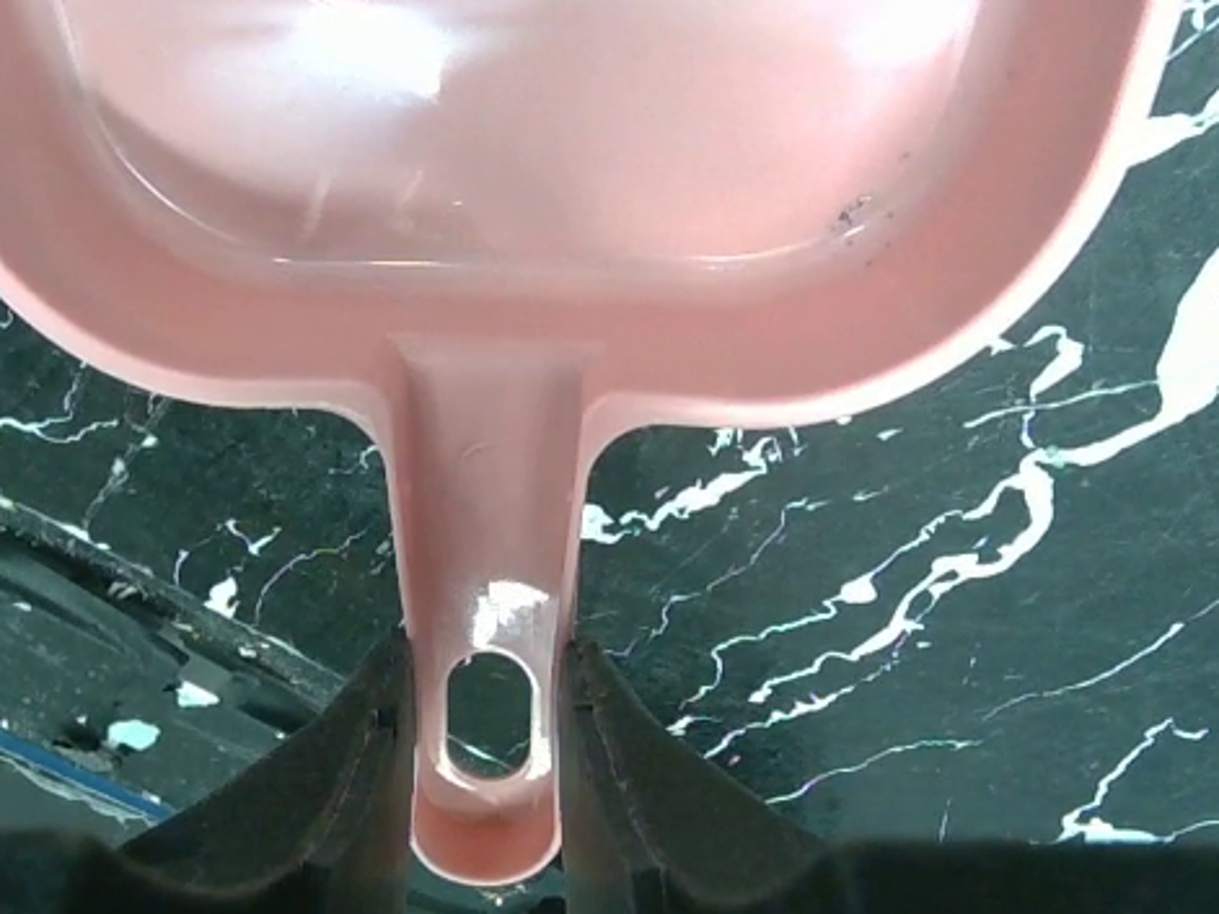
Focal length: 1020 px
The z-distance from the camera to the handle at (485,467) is 139 millimeters.
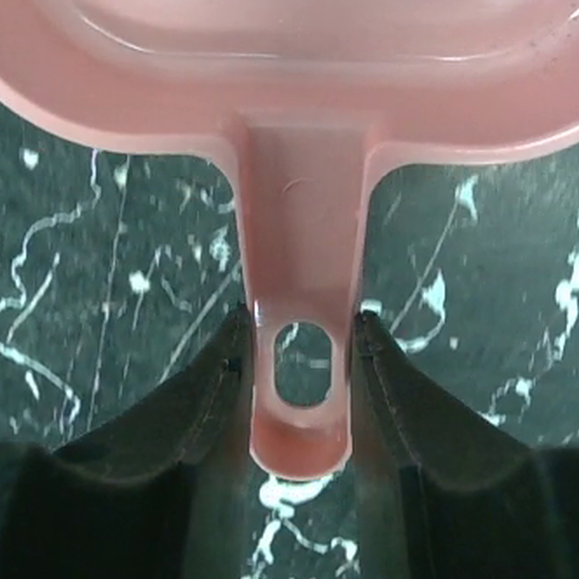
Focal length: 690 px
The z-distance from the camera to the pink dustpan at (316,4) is 144 millimeters.
